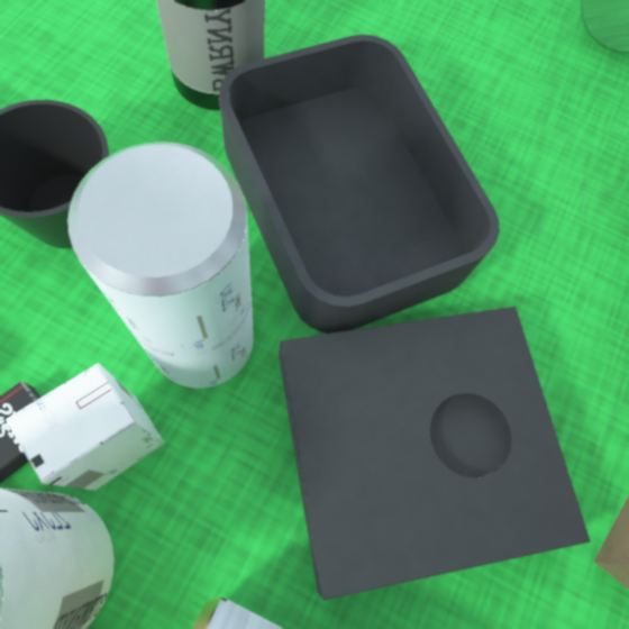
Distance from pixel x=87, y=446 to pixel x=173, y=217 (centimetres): 9.6 centimetres
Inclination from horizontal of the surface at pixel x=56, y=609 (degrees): 90 degrees
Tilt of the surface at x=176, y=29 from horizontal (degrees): 90 degrees
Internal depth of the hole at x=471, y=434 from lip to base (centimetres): 0.7 centimetres
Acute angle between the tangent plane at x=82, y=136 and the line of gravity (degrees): 10 degrees
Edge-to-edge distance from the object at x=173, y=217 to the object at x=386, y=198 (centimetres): 2.5 centimetres
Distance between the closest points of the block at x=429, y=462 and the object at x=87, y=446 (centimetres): 6.2 centimetres
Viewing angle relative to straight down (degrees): 20 degrees
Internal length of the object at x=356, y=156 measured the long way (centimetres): 14.1 centimetres
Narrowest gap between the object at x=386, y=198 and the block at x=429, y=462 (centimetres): 0.7 centimetres
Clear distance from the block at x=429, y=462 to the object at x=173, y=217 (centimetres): 1.4 centimetres
